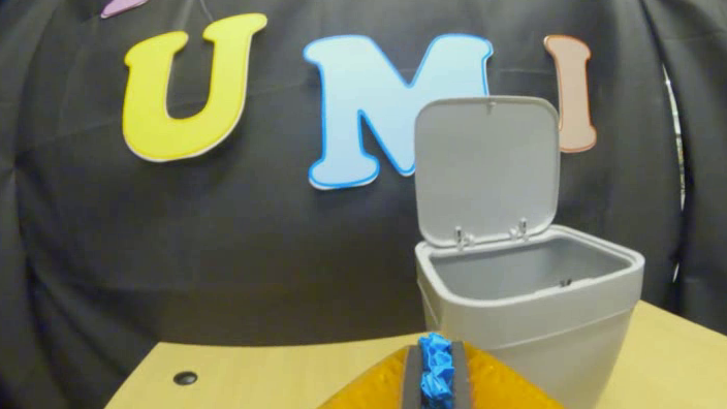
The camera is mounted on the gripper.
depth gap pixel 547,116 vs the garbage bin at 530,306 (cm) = 18.9
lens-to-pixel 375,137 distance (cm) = 62.5
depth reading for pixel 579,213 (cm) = 70.7
